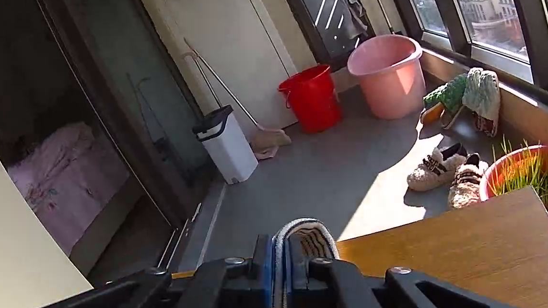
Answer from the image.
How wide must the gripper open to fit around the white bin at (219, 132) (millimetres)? 225mm
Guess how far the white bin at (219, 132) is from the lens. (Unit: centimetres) 186.0cm
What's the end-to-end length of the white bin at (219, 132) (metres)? 0.416m
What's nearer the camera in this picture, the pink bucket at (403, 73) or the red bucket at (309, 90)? the pink bucket
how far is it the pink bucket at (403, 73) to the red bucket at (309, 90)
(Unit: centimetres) 55.5cm
